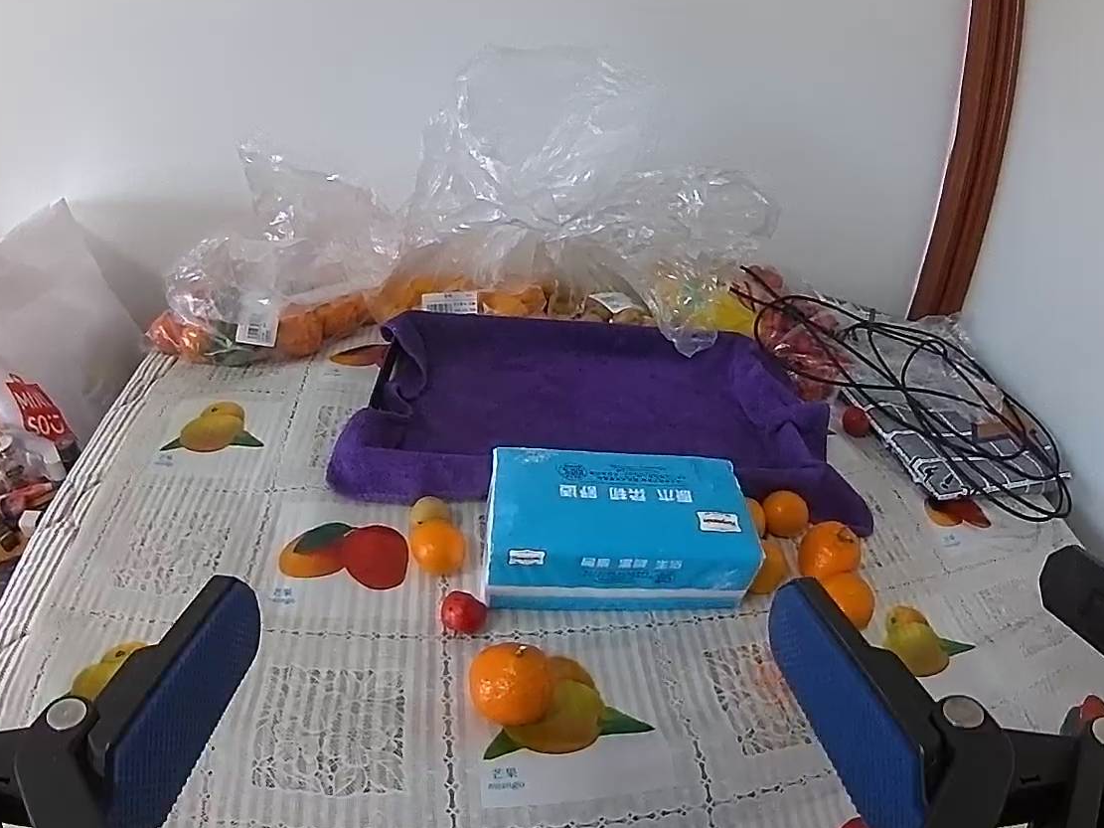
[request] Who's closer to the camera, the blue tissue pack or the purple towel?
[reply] blue tissue pack
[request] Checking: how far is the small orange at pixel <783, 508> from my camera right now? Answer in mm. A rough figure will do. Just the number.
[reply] 389
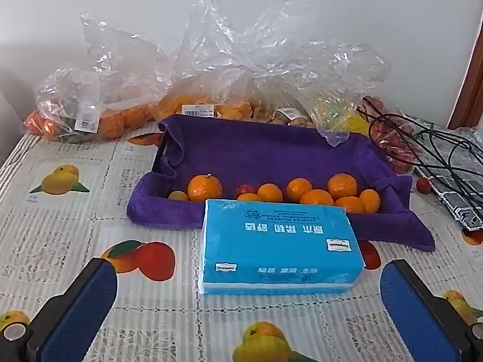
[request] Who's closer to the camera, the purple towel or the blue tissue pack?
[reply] blue tissue pack
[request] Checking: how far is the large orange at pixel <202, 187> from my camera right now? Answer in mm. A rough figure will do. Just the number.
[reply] 383
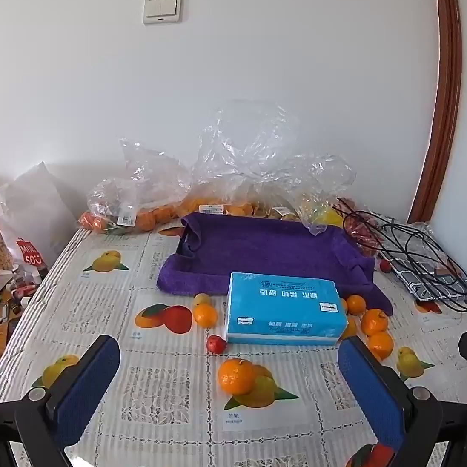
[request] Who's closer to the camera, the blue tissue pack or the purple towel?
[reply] blue tissue pack
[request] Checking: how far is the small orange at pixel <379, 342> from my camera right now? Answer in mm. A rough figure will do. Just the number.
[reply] 311
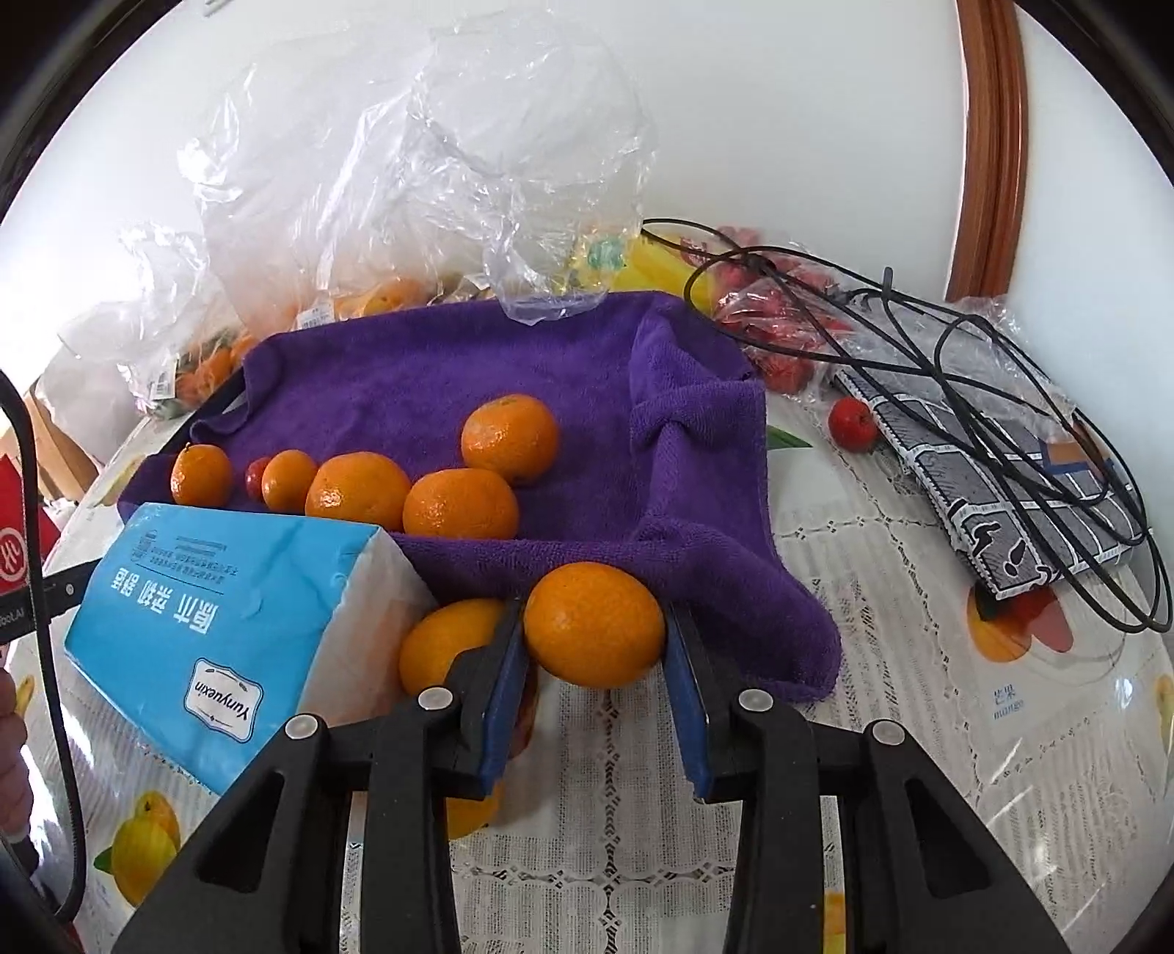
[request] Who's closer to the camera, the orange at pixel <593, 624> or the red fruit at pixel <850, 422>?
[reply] orange
